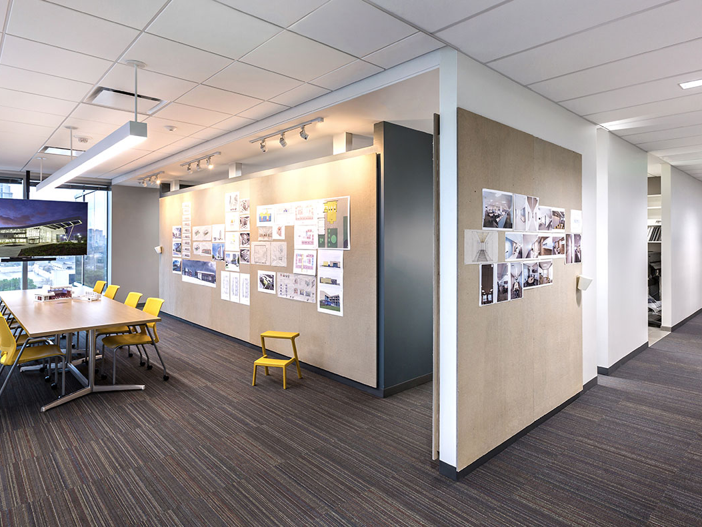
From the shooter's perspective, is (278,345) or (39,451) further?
(278,345)

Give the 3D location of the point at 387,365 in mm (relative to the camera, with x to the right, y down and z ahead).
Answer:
(359, 1009, 4323)

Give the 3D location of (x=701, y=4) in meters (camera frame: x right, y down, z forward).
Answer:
(1.81, -1.34, 2.22)

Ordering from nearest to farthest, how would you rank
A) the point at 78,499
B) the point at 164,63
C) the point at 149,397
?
the point at 78,499, the point at 164,63, the point at 149,397

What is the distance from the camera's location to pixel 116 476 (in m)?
2.88

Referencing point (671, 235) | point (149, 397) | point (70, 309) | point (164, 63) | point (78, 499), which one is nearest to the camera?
point (78, 499)

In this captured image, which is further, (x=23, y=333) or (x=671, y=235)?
(x=671, y=235)

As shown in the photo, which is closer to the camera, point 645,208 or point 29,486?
point 29,486

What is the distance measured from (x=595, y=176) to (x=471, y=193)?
2.41 metres

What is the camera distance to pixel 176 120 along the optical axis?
15.3ft

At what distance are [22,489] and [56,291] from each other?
3.99 metres

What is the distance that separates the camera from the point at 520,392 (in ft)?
11.2

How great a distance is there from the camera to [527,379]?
3477 millimetres

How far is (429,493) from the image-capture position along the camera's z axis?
265cm

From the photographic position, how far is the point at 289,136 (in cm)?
491

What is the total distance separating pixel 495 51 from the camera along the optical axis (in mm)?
2805

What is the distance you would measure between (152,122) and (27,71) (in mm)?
1409

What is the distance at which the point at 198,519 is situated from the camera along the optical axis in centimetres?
243

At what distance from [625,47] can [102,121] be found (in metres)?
4.83

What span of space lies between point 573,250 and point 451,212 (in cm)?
193

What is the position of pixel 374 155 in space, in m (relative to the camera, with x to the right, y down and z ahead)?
(0.23, -1.07, 4.32)

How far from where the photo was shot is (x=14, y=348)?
13.4ft

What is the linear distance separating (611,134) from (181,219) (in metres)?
6.74
